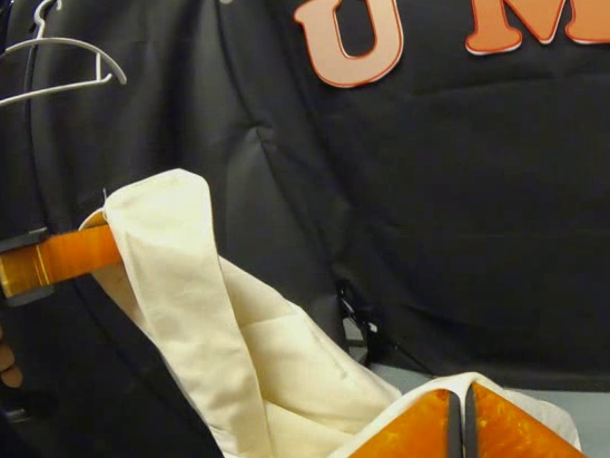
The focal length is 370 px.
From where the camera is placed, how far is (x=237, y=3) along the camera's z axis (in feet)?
3.08

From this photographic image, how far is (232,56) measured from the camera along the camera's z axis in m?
0.99

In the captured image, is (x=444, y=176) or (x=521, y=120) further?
(x=444, y=176)

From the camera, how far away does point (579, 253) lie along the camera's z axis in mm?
662

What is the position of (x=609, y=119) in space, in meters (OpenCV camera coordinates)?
(0.601, -0.269, 0.497)

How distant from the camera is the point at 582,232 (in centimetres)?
63.8

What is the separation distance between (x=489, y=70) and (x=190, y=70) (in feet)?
2.79

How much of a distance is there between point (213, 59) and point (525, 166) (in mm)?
974

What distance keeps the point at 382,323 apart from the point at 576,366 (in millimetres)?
692

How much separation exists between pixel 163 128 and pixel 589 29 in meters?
1.14

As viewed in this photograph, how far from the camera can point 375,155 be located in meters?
0.93

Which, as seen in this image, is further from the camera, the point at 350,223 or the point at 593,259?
the point at 350,223

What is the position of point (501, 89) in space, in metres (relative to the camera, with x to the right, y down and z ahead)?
(0.404, -0.356, 0.635)

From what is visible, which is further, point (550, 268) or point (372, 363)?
point (372, 363)

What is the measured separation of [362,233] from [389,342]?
49.2 cm

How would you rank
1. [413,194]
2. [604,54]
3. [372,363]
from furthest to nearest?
[372,363], [413,194], [604,54]

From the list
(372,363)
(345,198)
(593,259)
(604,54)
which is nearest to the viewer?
(604,54)

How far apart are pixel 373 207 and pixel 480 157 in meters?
0.36

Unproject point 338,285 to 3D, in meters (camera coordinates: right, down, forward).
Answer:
(0.108, 0.213, 1.175)

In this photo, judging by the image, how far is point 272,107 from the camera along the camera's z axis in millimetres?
1029

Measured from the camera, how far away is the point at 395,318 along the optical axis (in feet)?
3.83

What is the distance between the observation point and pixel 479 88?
669 millimetres

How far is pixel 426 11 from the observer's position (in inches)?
26.17
